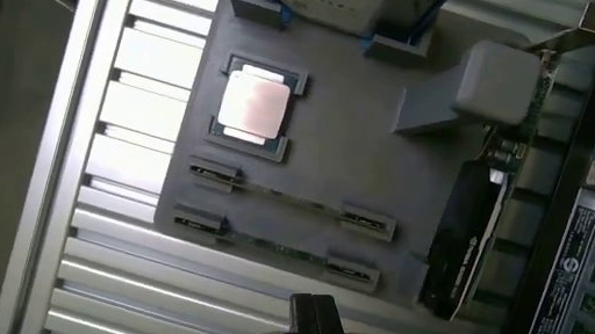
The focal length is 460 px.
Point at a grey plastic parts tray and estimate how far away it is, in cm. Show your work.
Position in the image: (342, 194)
Edge pixels: (295, 272), (363, 46)
Size in the image = √((363 - 295)² + (272 - 46)²) = 236 px
True size ≈ 16.7 cm
Depth = focal length · true size / size in the image = 460 · 16.7 / 236 = 32.6 cm
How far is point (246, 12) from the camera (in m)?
0.301
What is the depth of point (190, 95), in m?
0.323
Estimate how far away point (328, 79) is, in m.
0.318
